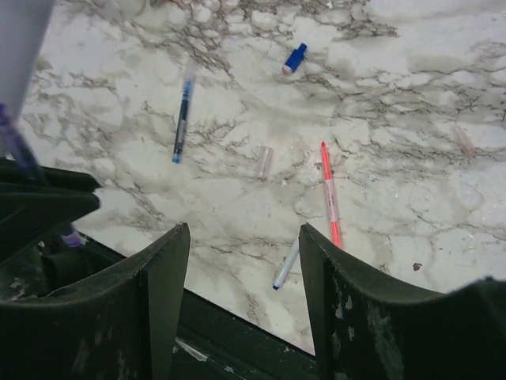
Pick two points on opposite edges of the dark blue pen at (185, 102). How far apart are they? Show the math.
Physical span ≈ 14.5 cm
Opposite edges: (177, 162), (192, 59)
Span in the image = √((192 - 177)² + (162 - 59)²) = 104 px
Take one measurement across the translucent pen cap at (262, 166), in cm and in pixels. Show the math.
Physical span ≈ 4.1 cm
Opposite edges: (260, 179), (267, 146)
Span in the image = √((267 - 260)² + (179 - 146)²) = 34 px
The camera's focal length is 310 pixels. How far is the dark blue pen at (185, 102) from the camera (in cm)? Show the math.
Depth = focal length × physical span / span in the image = 310 × 14.5 / 104 = 43.2 cm
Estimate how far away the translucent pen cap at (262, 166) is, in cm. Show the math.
Depth = focal length × physical span / span in the image = 310 × 4.1 / 34 = 37.4 cm
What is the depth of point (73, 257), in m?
0.43
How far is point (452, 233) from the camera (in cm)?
31.9
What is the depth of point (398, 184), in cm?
33.8
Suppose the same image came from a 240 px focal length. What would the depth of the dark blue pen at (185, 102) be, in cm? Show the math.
Depth = focal length × physical span / span in the image = 240 × 14.5 / 104 = 33.5 cm
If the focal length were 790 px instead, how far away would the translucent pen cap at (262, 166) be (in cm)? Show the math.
Depth = focal length × physical span / span in the image = 790 × 4.1 / 34 = 95.3 cm
